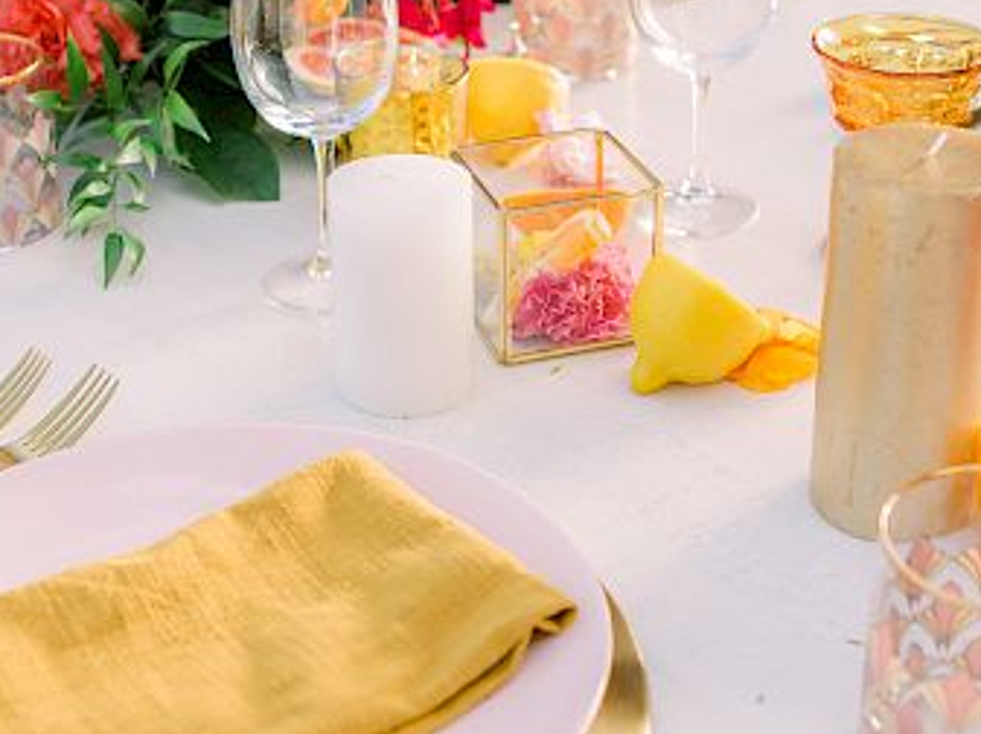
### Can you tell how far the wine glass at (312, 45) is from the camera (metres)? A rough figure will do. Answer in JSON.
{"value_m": 1.3}

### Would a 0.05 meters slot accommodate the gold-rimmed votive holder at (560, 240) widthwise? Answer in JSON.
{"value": false}

